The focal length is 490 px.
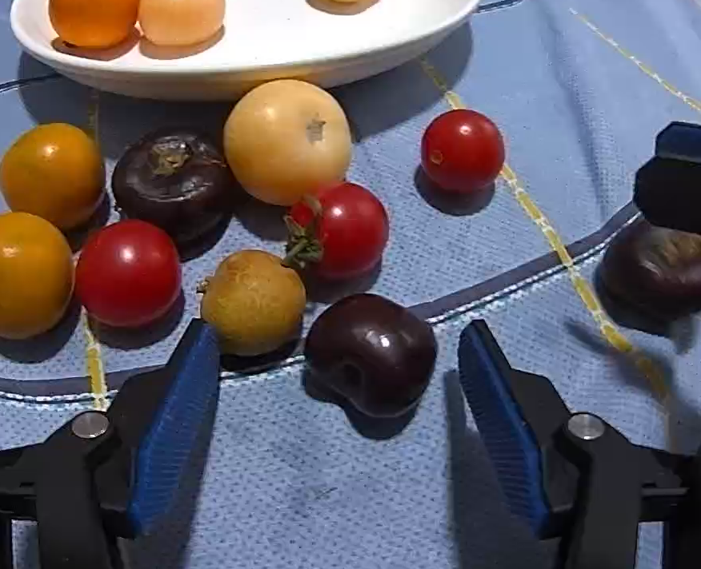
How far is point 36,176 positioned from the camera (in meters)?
0.13

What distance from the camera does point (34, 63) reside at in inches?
8.05

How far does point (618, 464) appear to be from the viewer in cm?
6.9

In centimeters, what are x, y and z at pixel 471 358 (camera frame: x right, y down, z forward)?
(2.8, 1.8, 11.3)

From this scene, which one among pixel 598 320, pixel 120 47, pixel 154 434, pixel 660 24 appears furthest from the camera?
pixel 660 24

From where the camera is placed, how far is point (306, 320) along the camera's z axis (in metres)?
0.14

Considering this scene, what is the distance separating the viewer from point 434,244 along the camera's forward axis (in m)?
0.16

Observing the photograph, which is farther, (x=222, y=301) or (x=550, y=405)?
(x=222, y=301)

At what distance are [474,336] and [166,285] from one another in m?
0.08

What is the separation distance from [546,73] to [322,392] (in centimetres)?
19.5

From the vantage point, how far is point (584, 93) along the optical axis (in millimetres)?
213

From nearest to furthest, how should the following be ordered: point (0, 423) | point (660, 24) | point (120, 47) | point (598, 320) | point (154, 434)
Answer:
point (154, 434) → point (0, 423) → point (598, 320) → point (120, 47) → point (660, 24)

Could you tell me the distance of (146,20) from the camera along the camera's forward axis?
18.2 cm

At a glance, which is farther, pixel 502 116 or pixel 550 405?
pixel 502 116

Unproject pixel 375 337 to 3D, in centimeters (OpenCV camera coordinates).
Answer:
(0.6, 1.3, 11.8)

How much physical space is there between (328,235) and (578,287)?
0.287ft

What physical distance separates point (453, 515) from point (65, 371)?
116mm

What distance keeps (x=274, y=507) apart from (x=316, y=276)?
7.1cm

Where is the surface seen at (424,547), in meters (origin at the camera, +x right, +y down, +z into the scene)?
(0.019, 0.068, 0.112)

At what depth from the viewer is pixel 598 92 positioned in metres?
0.22

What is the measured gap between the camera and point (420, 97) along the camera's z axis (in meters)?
0.20

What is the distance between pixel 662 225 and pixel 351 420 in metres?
0.09
